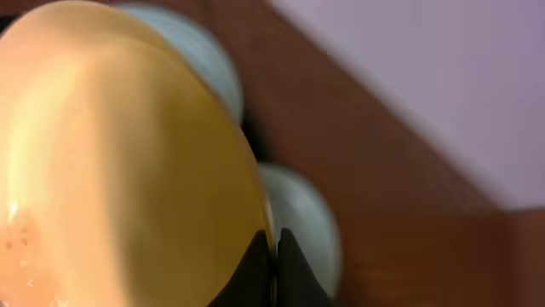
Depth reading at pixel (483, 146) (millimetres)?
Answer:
Close to 568 millimetres.
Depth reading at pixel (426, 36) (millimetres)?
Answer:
Close to 417 millimetres.
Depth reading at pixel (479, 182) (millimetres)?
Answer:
Close to 670 millimetres.
